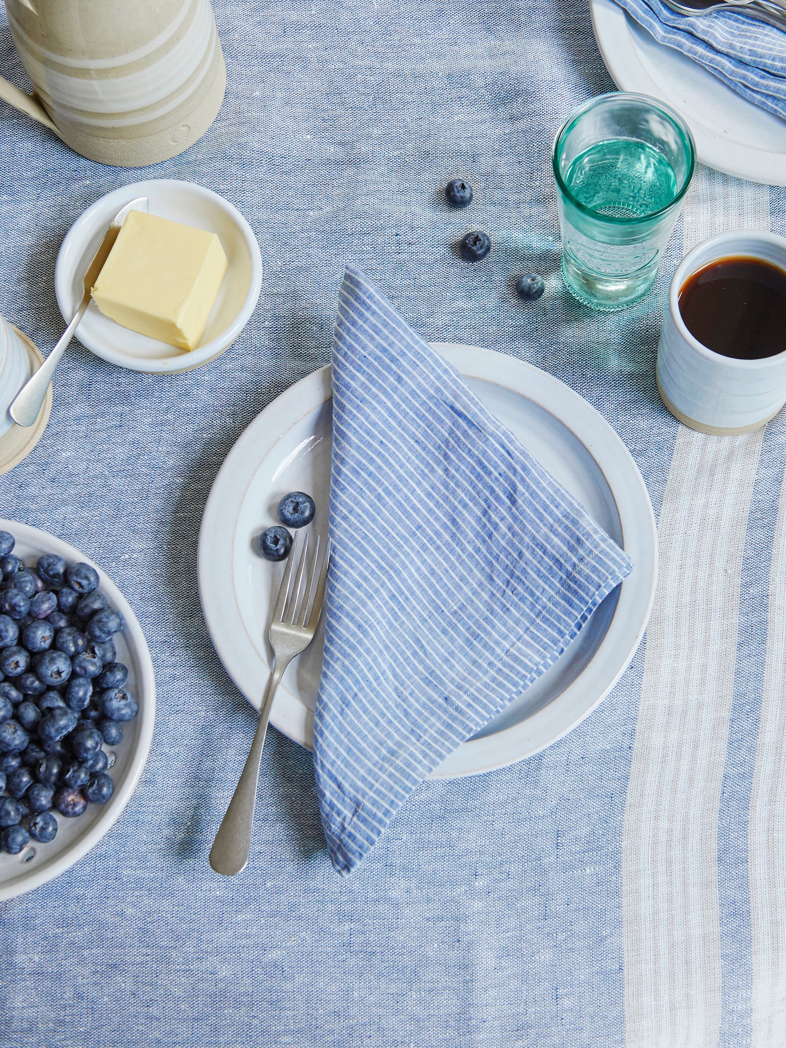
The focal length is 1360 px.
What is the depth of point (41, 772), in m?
0.613
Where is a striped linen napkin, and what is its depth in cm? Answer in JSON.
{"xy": [432, 573], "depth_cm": 62.7}
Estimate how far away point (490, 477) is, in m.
0.627
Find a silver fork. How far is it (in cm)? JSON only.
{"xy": [285, 649], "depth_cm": 62.9}
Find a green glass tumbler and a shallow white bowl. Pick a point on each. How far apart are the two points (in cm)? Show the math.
Green glass tumbler: pixel (619, 194), depth ≈ 67.9 cm
Shallow white bowl: pixel (189, 214), depth ≈ 68.8 cm
Difference across the image ≈ 21.7 cm
Depth difference = 68.8 - 67.9 = 0.9 cm
Total distance = √(difference across the image² + depth difference²) = √(21.7² + 0.9²) = 21.7 cm
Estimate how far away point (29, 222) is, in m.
0.703
